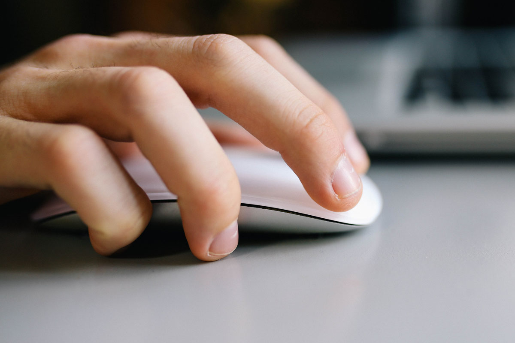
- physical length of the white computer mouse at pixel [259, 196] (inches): 4.3
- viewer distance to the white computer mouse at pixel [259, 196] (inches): 7.0
